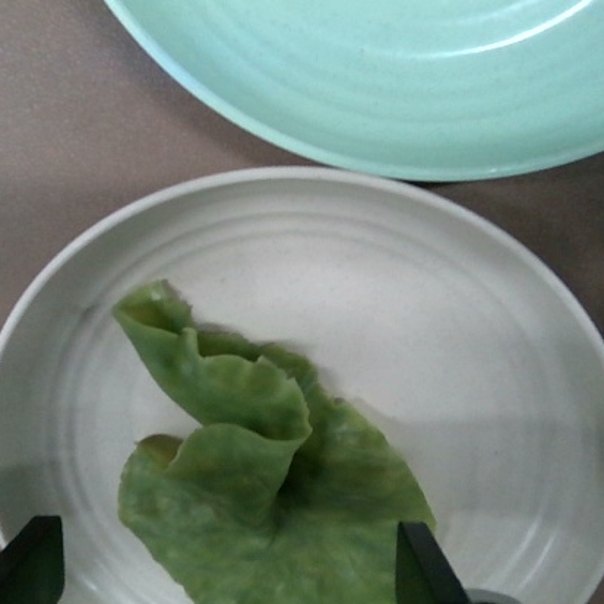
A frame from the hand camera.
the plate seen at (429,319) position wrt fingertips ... Right 5.9 cm / up 6.6 cm / forward 1.3 cm.
